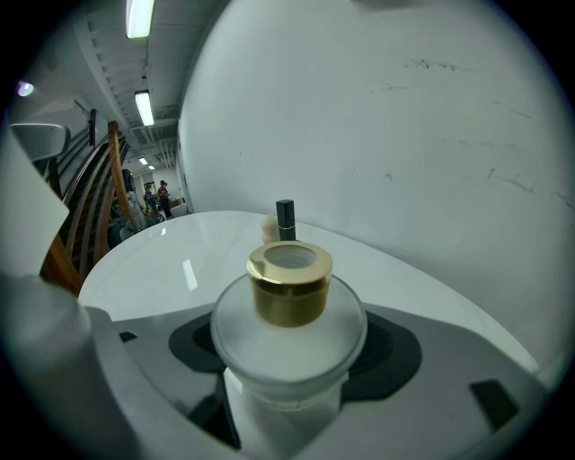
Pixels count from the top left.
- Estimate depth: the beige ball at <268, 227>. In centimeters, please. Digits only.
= 24.4
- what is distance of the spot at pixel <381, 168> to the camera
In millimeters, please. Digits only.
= 185
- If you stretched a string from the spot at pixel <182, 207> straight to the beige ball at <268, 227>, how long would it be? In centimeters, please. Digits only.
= 600.9
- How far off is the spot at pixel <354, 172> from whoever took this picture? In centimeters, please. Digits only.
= 22.0
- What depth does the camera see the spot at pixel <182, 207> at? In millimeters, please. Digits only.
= 4482
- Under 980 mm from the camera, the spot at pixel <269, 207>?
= yep
